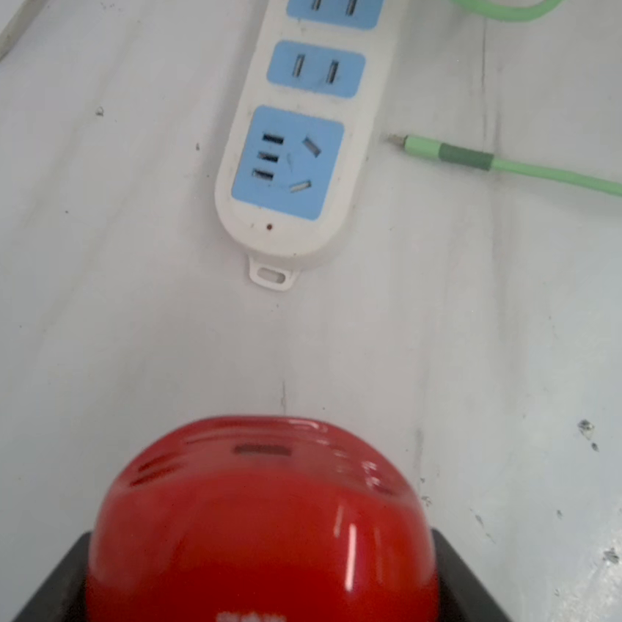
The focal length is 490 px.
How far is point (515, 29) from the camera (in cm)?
18.8
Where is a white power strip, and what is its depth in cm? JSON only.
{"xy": [297, 103], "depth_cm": 17.4}
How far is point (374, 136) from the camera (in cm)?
19.5
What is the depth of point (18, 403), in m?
0.22
